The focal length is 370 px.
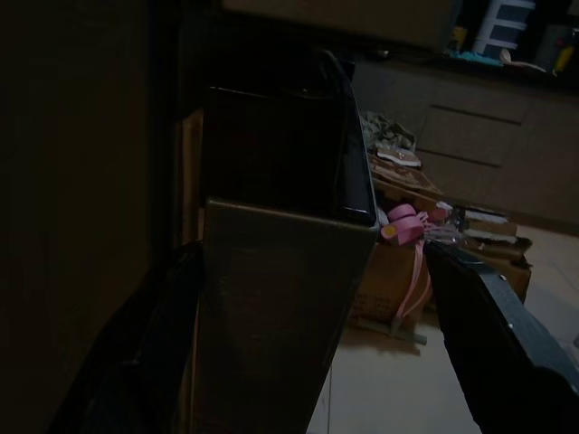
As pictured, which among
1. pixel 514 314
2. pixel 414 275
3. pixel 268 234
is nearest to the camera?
pixel 514 314

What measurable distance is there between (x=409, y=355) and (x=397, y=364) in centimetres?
5.1

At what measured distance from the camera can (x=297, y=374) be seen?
0.418 feet

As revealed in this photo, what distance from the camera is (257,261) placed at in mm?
104

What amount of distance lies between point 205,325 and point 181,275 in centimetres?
3.4

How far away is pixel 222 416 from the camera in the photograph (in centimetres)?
14.2

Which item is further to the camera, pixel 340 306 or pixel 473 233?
pixel 473 233

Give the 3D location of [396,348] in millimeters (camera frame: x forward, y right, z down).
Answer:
(1025, 290, 370)

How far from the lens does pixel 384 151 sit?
4.229ft

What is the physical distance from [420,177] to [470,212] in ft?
0.612

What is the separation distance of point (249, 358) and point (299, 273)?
0.034 meters

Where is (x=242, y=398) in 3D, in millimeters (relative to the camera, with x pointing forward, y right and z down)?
(131, -17, 65)

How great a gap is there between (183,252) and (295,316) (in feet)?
0.129

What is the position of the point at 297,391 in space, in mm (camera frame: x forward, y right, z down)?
(135, 2, 64)

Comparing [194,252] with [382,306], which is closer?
[194,252]

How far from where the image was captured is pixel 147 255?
12.3 cm

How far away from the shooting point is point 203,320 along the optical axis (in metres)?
0.112

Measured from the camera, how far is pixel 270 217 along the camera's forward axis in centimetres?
9.5

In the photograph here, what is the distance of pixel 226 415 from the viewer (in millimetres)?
142

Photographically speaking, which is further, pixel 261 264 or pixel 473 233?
pixel 473 233

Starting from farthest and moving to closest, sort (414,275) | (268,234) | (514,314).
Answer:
(414,275) > (268,234) > (514,314)

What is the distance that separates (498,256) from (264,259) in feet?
3.680

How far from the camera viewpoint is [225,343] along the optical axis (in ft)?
0.386
